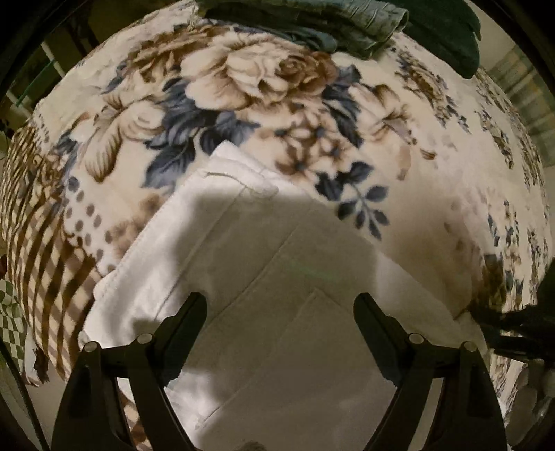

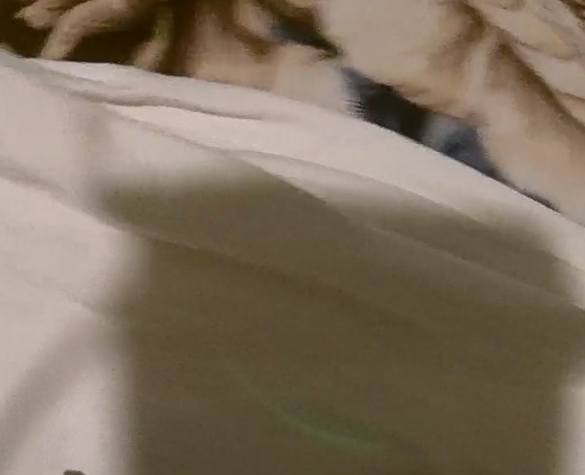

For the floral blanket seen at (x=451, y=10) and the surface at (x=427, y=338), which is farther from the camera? the floral blanket seen at (x=451, y=10)
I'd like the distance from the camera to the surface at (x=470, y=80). 15.0 cm
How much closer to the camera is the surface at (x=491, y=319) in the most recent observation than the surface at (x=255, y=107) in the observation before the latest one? 5.3 cm
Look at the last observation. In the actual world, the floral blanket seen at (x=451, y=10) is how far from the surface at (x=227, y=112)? 9.7 cm
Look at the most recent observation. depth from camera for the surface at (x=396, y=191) 12.0 cm
